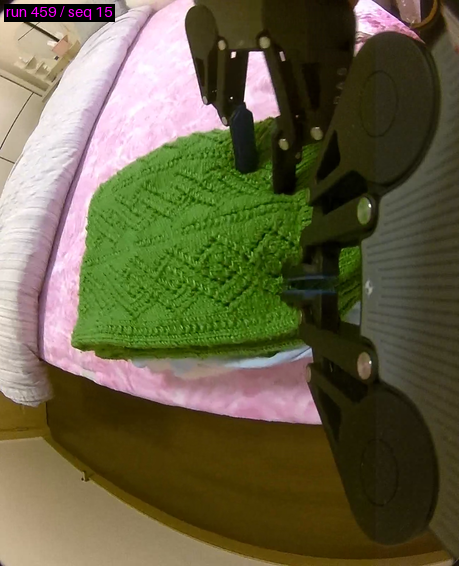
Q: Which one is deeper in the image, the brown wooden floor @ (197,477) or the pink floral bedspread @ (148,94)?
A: The brown wooden floor
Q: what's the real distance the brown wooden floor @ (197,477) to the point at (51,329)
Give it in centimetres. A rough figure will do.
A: 76 centimetres
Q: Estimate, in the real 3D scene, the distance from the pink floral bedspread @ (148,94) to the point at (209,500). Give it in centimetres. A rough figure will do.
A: 134 centimetres
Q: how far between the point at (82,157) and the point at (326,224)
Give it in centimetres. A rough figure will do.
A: 79 centimetres
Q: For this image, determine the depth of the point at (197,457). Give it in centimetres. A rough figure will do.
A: 83 centimetres
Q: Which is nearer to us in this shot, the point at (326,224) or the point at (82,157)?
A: The point at (326,224)
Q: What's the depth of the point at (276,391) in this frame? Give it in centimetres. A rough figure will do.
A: 25 centimetres
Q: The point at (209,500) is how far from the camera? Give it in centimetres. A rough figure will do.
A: 77 centimetres
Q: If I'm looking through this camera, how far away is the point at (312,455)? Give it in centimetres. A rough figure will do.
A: 66 centimetres
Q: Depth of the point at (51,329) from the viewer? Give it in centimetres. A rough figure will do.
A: 48 centimetres
